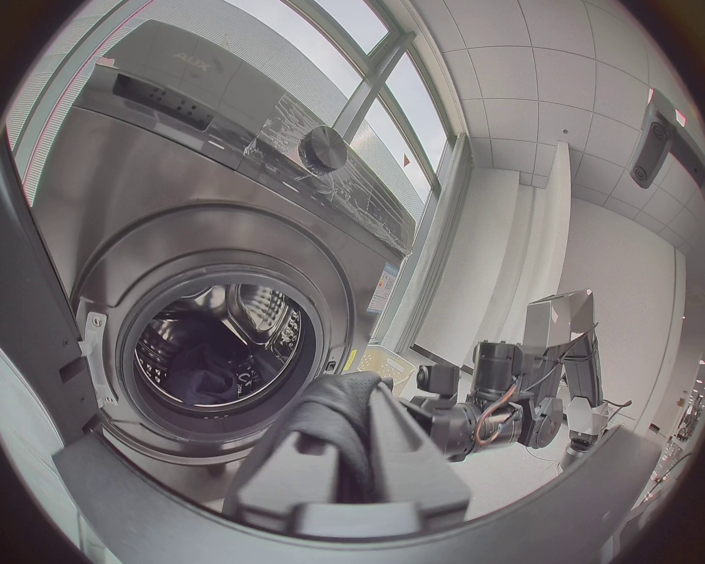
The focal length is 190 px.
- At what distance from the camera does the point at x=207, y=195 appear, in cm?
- 14.7cm
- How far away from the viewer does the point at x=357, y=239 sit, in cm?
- 30.5cm
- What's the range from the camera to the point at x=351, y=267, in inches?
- 12.6in
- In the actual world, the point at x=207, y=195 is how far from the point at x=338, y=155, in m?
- 0.160m
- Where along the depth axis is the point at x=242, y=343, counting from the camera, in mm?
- 518mm
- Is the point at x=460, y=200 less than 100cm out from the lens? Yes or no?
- no
